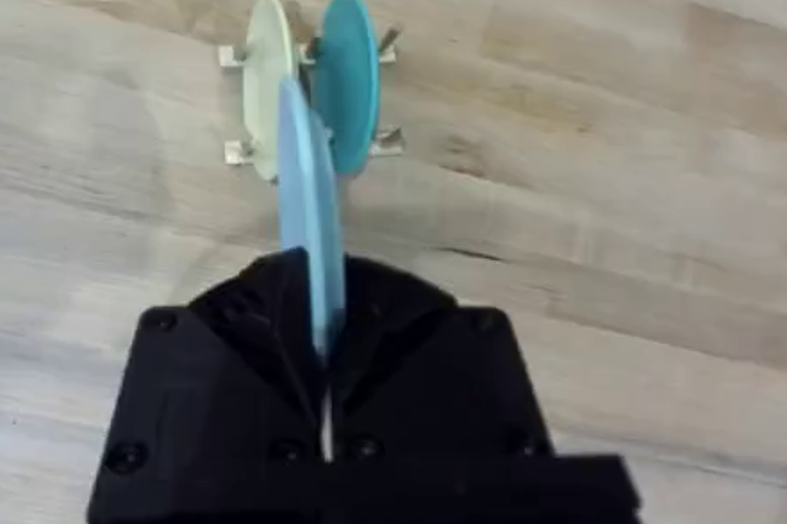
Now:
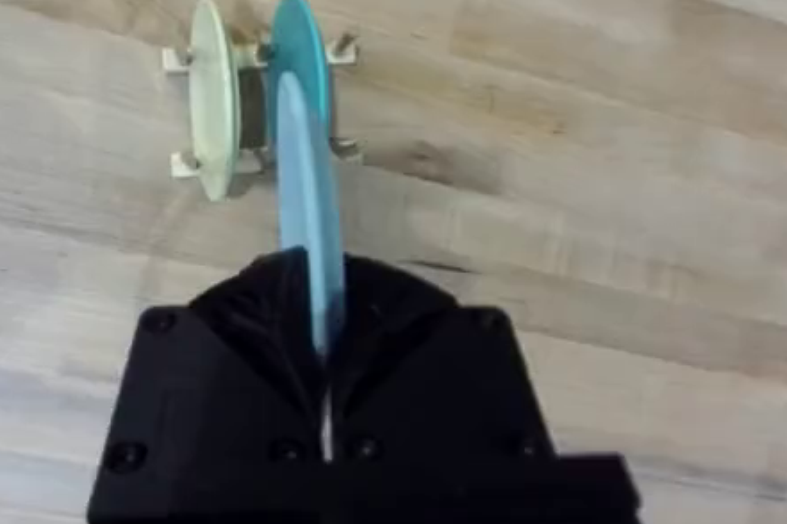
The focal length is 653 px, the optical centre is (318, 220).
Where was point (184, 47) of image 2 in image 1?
[240, 44]
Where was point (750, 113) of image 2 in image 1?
[764, 115]
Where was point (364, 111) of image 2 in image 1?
[402, 106]
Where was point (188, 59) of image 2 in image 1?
[243, 56]
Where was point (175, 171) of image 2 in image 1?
[228, 159]
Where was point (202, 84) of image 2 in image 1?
[256, 79]
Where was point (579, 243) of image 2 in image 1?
[605, 235]
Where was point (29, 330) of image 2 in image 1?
[88, 306]
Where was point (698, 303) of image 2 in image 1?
[721, 296]
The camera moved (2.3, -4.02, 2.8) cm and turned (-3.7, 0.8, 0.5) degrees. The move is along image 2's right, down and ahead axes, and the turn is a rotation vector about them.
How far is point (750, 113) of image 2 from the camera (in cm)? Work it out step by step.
In image 1: (764, 115)
Lens distortion: small
Corrected for the turn = (764, 115) rotated by (3.7, -0.8, -0.5) degrees = (755, 69)
Disparity in y = 69 − 113 = -44 px
Pixels from centre = 69 − 220 = -151 px
Depth = (focal length × move down − pixels from centre × move ahead) ÷ disparity = (653 × (-4.02) − (-151) × 2.8) ÷ (-44) = (-2625.06 − (-422.8)) ÷ (-44) = -2202.26 ÷ (-44) = 50.1 cm
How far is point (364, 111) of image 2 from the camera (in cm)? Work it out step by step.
In image 1: (402, 106)
Lens distortion: small
Corrected for the turn = (402, 106) rotated by (3.7, -0.8, -0.5) degrees = (393, 62)
Disparity in y = 62 − 111 = -49 px
Pixels from centre = 62 − 220 = -158 px
Depth = (focal length × move down − pixels from centre × move ahead) ÷ disparity = (653 × (-4.02) − (-158) × 2.8) ÷ (-49) = (-2625.06 − (-442.4)) ÷ (-49) = -2182.66 ÷ (-49) = 44.5 cm
